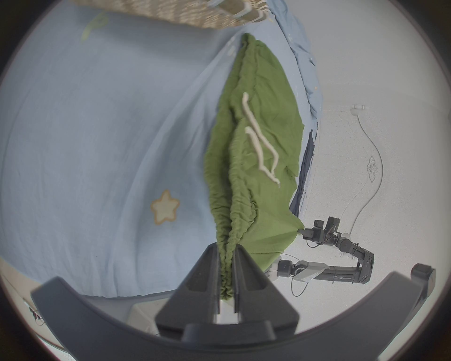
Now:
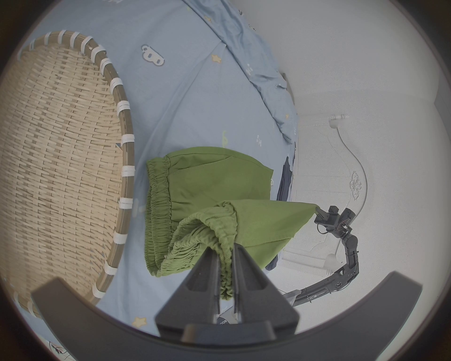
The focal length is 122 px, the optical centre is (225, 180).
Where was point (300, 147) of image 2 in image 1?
[322, 129]
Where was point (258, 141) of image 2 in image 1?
[295, 91]
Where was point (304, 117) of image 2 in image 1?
[327, 103]
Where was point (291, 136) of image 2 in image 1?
[316, 109]
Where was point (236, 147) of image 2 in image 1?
hidden
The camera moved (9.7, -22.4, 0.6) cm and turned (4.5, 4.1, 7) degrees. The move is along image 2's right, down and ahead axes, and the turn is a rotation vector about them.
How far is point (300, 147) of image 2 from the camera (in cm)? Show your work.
In image 1: (322, 129)
Lens distortion: too large to triangulate
Estimated depth ≈ 105.8 cm
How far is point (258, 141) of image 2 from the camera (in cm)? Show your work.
In image 1: (295, 91)
Lens distortion: too large to triangulate
Estimated depth ≈ 43.5 cm
